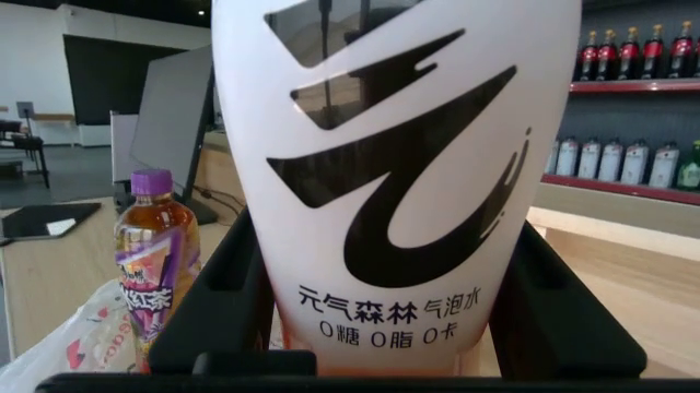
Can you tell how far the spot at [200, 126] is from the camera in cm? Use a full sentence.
The picture puts the spot at [200, 126] at a depth of 72.1 cm.
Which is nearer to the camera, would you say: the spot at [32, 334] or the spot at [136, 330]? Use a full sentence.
Between the spot at [32, 334] and the spot at [136, 330], the lens is nearest to the spot at [136, 330].
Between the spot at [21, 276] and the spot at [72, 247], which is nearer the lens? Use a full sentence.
Between the spot at [72, 247] and the spot at [21, 276], the one more in the foreground is the spot at [21, 276].
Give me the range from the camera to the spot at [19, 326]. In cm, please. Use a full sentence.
From the lens, the spot at [19, 326] is about 39.2 cm away.
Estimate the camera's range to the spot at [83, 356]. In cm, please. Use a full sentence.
The z-distance from the camera to the spot at [83, 356] is 28.2 cm.
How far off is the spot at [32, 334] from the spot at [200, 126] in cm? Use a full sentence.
In the real scene, the spot at [200, 126] and the spot at [32, 334] are separated by 45.0 cm, point to point.
